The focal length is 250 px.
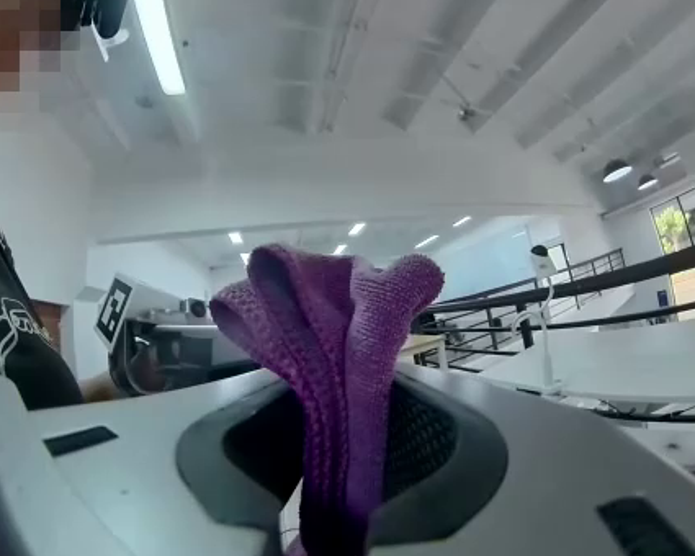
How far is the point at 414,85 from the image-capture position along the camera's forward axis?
2.609m

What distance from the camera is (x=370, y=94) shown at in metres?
2.622

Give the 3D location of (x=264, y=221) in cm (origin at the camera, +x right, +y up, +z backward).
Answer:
(-99.2, 65.3, -279.1)

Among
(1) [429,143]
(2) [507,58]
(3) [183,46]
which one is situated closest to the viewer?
(3) [183,46]

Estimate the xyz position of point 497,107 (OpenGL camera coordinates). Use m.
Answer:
(2.444, 2.662, -3.019)

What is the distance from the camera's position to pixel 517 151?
4171 millimetres

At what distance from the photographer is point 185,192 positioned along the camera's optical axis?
100.11 inches

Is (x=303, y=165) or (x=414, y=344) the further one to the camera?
(x=303, y=165)

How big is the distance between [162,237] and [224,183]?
0.994 m

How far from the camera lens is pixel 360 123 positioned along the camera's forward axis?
316.2 centimetres

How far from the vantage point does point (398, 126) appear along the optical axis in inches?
131.72

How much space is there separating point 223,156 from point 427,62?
2.817 meters

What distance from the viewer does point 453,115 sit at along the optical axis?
332.9 cm

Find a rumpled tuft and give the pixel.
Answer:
[326,318]

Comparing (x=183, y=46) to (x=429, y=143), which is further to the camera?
(x=429, y=143)

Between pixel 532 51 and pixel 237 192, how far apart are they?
4.475 meters

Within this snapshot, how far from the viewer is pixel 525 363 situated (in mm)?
974

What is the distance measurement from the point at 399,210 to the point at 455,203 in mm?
1022
